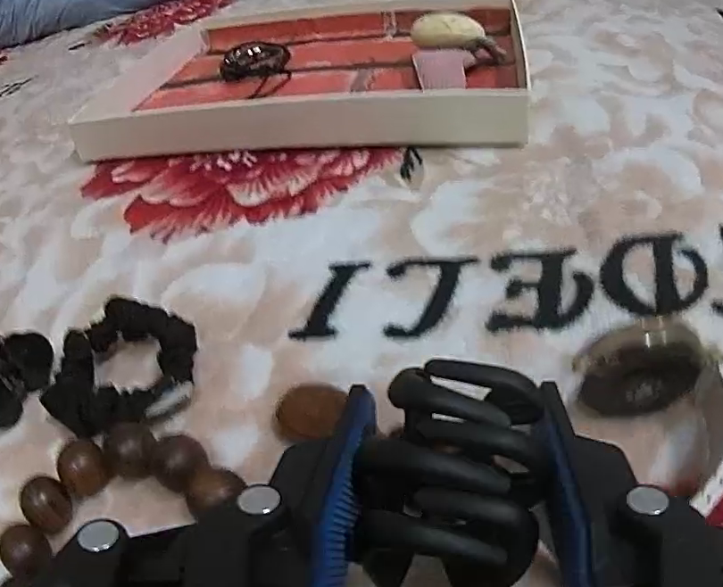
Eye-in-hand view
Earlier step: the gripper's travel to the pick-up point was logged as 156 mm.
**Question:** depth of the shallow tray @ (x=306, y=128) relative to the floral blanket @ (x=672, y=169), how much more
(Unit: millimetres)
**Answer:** 72 mm.

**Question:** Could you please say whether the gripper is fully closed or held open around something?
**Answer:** The gripper is held open, with a black claw-like clip between its jaws.

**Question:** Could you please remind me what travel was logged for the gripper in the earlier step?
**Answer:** The logged travel to the pick-up point was 156 mm.

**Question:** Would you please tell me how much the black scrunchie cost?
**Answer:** I'm sorry, but the price of the scrunchie can't be told from the photo.

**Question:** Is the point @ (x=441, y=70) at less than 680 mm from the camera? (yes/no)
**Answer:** Yes.

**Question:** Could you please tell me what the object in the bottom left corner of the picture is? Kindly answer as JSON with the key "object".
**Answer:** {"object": "bracelet of round brown beads"}

